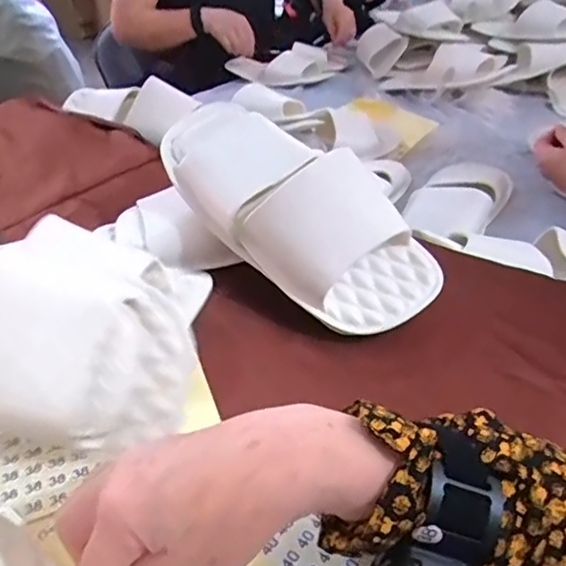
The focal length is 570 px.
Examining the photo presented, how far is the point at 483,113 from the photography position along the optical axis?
1.110 meters

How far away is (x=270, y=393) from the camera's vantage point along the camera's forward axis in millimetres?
401

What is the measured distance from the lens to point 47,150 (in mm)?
788

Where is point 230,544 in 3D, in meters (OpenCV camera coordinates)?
(-0.021, 0.103, 0.226)

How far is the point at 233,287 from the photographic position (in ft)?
1.664

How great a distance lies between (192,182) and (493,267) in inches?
11.16

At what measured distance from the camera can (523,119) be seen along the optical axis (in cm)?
108.6

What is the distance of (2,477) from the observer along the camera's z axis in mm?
355

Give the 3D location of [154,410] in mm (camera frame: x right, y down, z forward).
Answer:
(-76, 76, 339)

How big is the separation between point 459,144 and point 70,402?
0.854 metres

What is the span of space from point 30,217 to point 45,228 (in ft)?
0.776

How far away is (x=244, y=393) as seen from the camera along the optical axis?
0.405 metres

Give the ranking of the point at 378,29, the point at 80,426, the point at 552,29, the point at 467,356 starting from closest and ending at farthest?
1. the point at 80,426
2. the point at 467,356
3. the point at 552,29
4. the point at 378,29

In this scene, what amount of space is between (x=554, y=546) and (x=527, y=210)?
2.236 ft

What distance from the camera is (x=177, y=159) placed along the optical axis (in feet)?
1.749

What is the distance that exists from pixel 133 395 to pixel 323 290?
6.85 inches

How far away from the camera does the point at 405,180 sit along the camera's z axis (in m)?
0.876

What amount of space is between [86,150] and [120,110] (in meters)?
0.150

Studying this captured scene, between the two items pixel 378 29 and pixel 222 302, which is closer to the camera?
pixel 222 302

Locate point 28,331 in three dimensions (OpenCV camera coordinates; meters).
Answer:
(-0.143, 0.027, 0.321)

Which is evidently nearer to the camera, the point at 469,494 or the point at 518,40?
the point at 469,494

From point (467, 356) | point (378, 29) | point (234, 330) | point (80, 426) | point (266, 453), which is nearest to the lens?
point (266, 453)

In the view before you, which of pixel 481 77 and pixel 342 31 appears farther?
pixel 342 31
